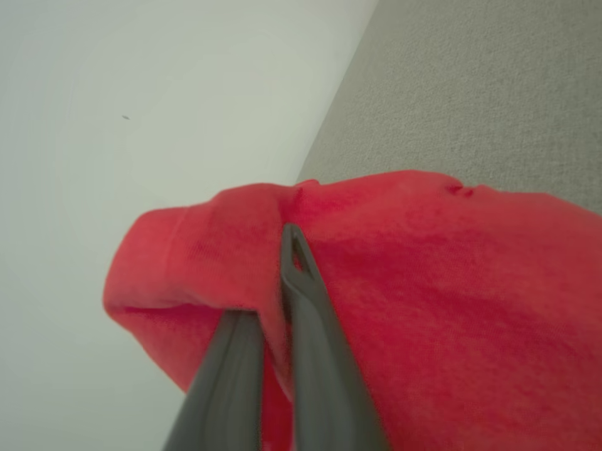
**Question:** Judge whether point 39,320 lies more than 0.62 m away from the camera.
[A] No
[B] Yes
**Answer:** A

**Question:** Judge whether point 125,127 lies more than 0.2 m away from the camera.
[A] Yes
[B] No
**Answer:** A

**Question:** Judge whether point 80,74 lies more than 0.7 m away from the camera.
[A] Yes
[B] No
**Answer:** B

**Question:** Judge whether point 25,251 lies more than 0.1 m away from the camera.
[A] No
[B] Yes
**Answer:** B

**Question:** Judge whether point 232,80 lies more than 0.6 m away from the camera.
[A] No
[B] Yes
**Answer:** A

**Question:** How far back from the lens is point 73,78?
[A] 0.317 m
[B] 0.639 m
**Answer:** A

